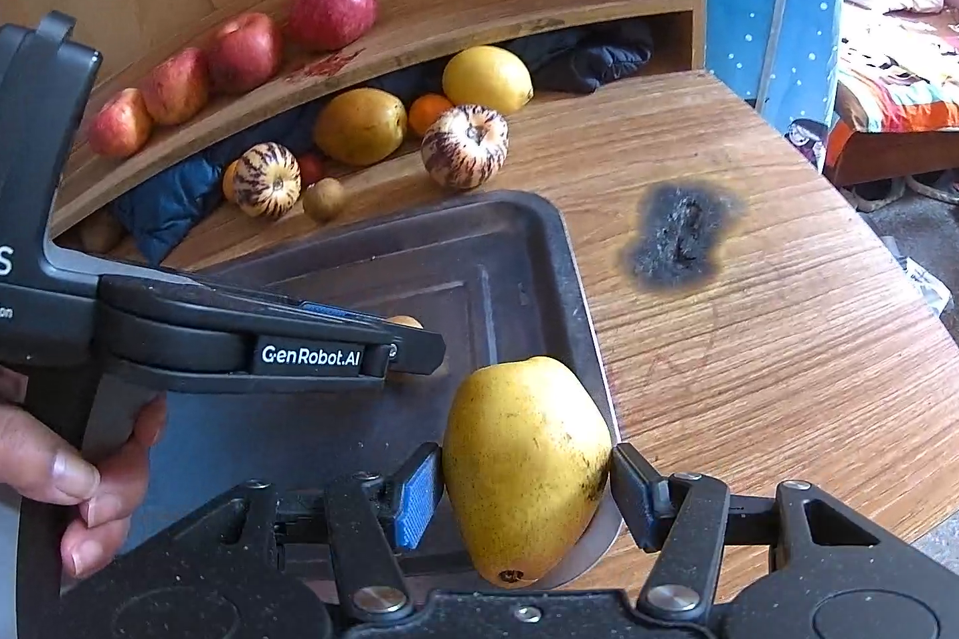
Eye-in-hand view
1. For my lab report, what is the width of the yellow pear at x=527, y=439 in cm? Tell me briefly.
Width-wise, the yellow pear at x=527, y=439 comes in at 4.7 centimeters.
2. closest to cam between the yellow pear at x=527, y=439 and the metal tray at x=486, y=269? Use a full sentence.
Of the yellow pear at x=527, y=439 and the metal tray at x=486, y=269, the one in front from the camera's view is the yellow pear.
